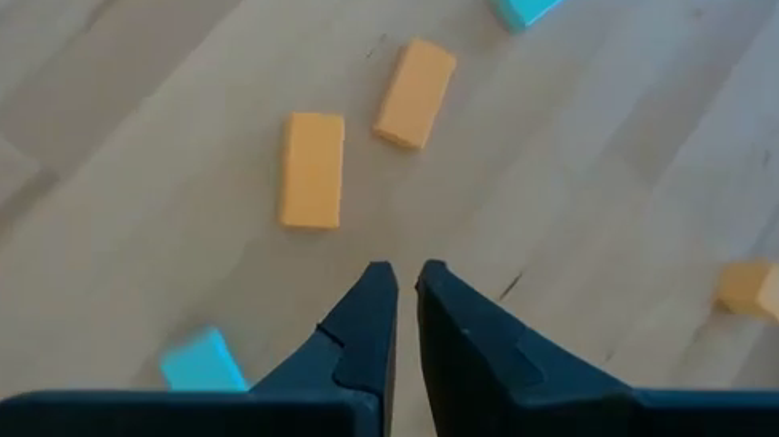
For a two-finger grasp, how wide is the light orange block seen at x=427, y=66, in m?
About 0.034 meters.
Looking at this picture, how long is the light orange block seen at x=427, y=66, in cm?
About 6.7 centimeters.
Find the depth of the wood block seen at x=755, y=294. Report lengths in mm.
About 356 millimeters.
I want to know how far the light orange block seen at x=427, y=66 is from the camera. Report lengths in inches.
About 12.5 inches.
